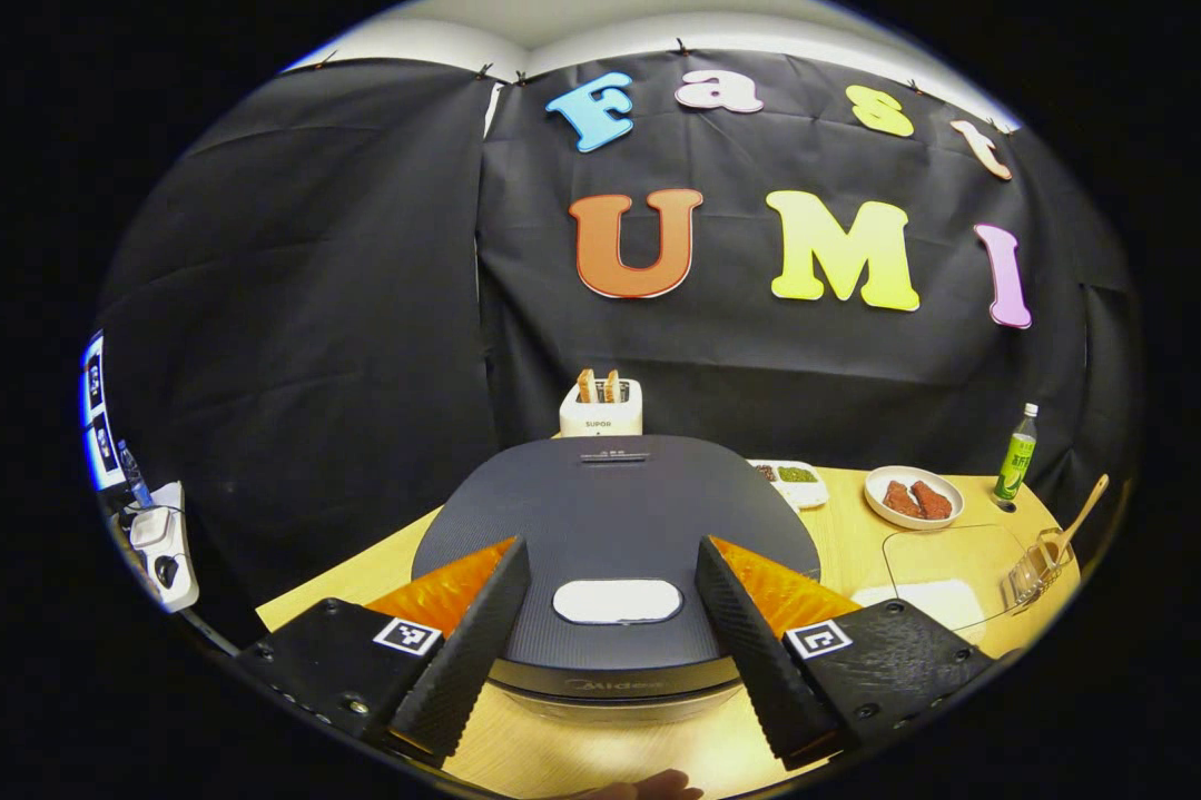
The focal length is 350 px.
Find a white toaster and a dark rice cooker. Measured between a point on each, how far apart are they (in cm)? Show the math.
White toaster: at (601, 410), depth: about 47.1 cm
Dark rice cooker: at (614, 504), depth: about 19.6 cm
Gap across the image: about 6.1 cm
Depth gap = 47.1 - 19.6 = 27.5 cm
Distance = sqrt(gap across the image^2 + depth gap^2) = sqrt(6.1^2 + 27.5^2) = 28.2 cm
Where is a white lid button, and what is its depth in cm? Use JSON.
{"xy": [618, 601], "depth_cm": 12.4}
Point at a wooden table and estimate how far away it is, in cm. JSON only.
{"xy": [364, 566], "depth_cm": 29.1}
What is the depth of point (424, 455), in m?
0.742
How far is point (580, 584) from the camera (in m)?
0.133
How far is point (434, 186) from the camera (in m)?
0.609
